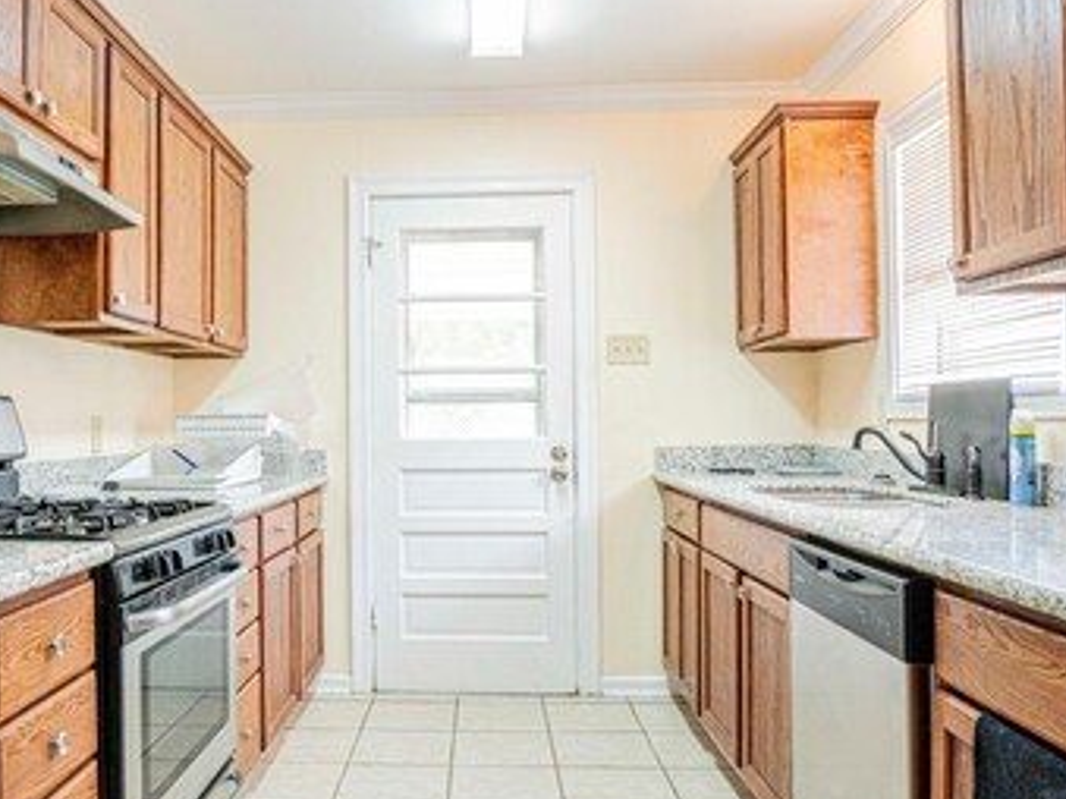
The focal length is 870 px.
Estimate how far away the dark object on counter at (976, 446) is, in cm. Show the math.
Edges: (970, 380), (970, 496)
Real size: about 30.5 cm
Size in the image = 496 - 380 = 116 px
Distance from the camera = focal length * real size / size in the image = 870 * 30.5 / 116 = 228.8 cm
